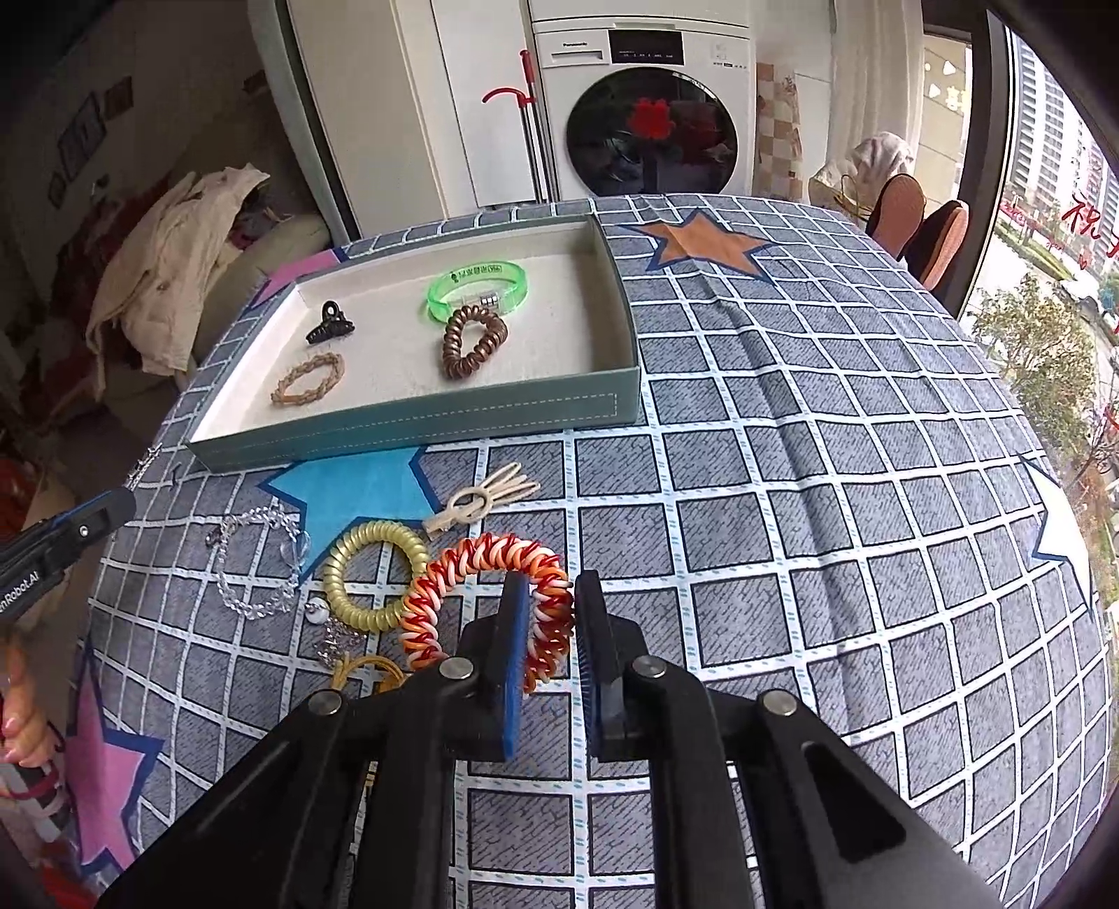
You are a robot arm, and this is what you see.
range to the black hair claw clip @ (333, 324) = 30 cm
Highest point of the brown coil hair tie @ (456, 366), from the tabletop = 2 cm
